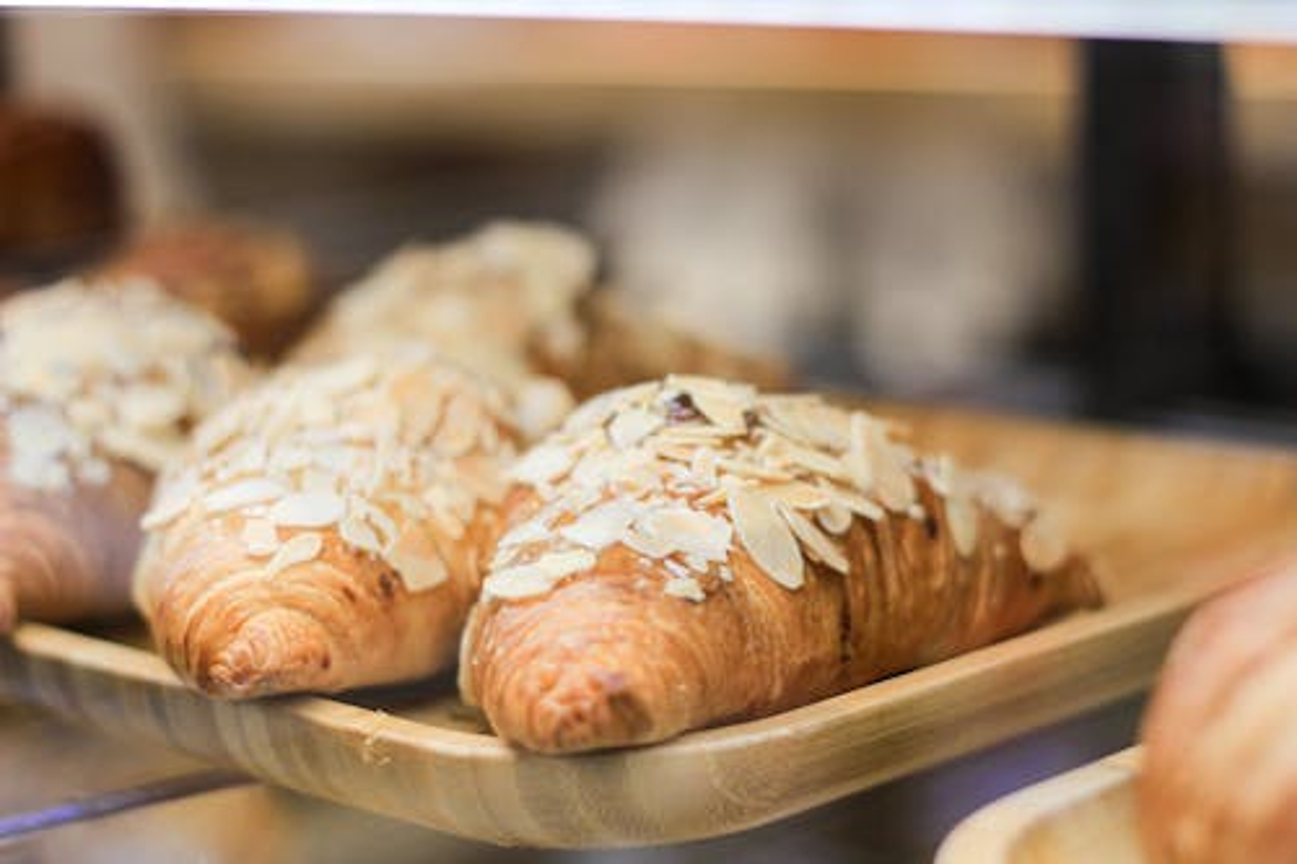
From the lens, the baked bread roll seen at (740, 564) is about 65 cm away.
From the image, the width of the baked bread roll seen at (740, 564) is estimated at 7 cm.
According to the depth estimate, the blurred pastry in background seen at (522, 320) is 92 cm from the camera.
